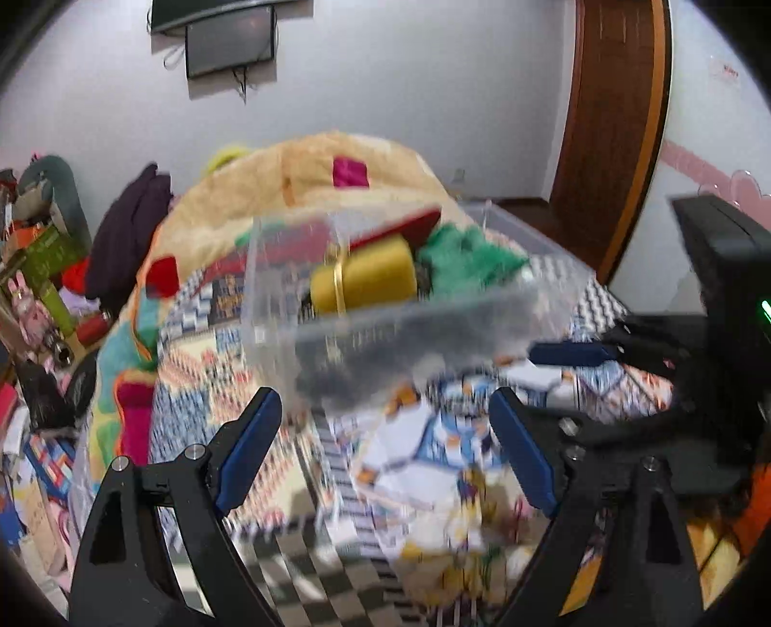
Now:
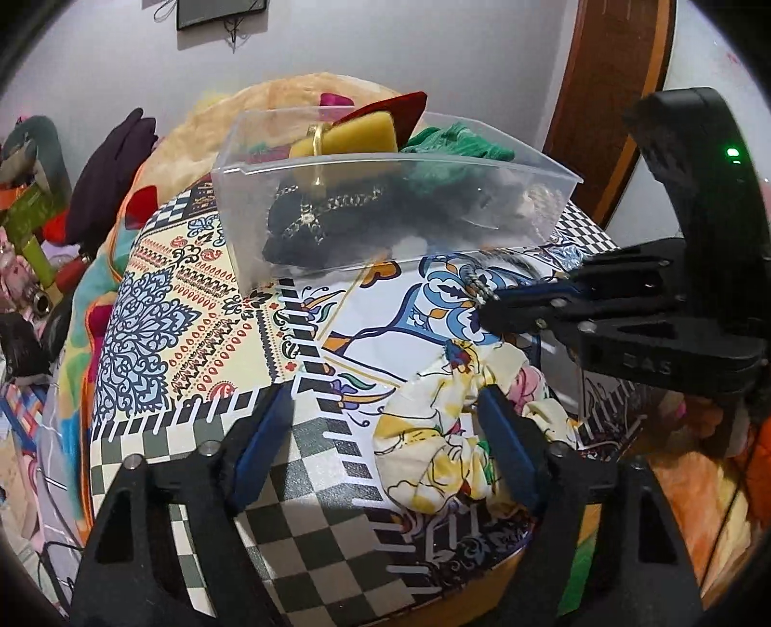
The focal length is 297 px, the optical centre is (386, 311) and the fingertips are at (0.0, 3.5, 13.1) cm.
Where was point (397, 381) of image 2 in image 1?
[417, 504]
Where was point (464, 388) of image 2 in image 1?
[470, 518]
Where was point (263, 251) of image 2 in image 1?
[294, 382]
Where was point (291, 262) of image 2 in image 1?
[321, 392]
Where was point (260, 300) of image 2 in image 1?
[296, 432]
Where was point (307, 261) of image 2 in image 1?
[335, 392]
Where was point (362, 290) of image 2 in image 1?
[387, 425]
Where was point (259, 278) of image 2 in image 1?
[293, 407]
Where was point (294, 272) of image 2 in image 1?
[324, 401]
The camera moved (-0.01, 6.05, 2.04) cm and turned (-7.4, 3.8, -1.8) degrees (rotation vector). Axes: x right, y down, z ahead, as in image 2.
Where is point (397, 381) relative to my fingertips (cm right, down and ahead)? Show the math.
Match in image 1: (417, 504)
Lens distortion: too large to triangulate
Estimated depth: about 13.6 cm
Right of the camera = (x - centre x) * depth / focal length = (397 - 386) * 13.6 / 297 = 0.5 cm
Down from the camera = (y - centre y) * depth / focal length = (381 - 311) * 13.6 / 297 = 3.2 cm
Offset = (right, down, depth) - fingertips = (0.5, 3.2, 13.6) - (0.0, 3.5, 13.1) = (0.5, -0.3, 0.5) cm
Is that point where the fingertips would close? maybe
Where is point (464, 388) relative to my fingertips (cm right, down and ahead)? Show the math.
Match in image 1: (470, 518)
Lens distortion: too large to triangulate
Estimated depth: about 11.9 cm
Right of the camera: about 3.3 cm
Down from the camera: about 3.3 cm
Offset = (right, down, depth) - fingertips = (3.3, 3.3, 11.9) - (0.0, 3.5, 13.1) = (3.3, -0.2, -1.2) cm
Is that point where the fingertips would close? maybe
